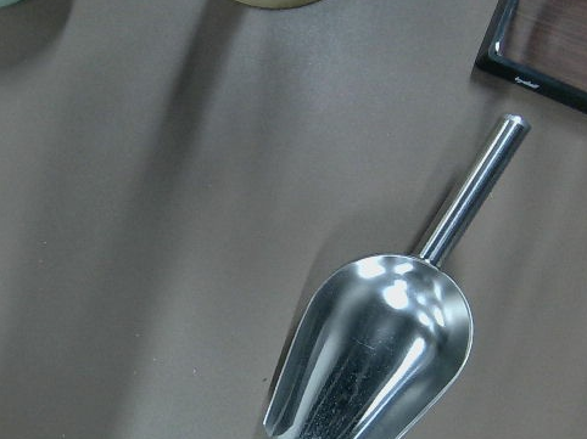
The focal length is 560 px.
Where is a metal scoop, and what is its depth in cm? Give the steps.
Location: (381, 342)
Endpoints: (372, 255), (469, 347)
Size in the image = √((469 − 372)² + (347 − 255)²) = 134 px
Physical size ≈ 7.8 cm
Distance from the camera = focal length × physical size / size in the image = 560 × 7.8 / 134 = 32.6 cm
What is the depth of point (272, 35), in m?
0.360
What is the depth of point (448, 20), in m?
0.364
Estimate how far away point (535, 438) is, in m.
0.372
